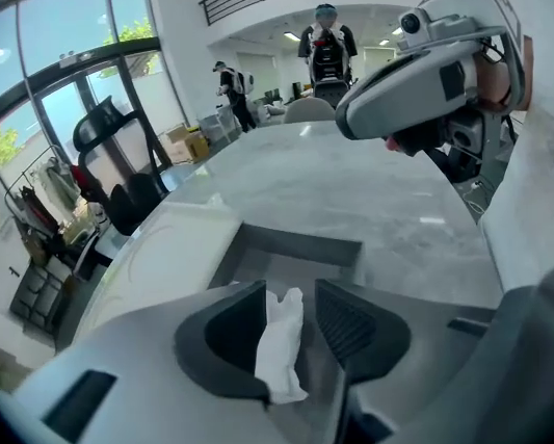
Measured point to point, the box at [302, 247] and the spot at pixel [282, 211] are 104mm apart.
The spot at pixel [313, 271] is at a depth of 177mm.
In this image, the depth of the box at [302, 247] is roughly 172mm.
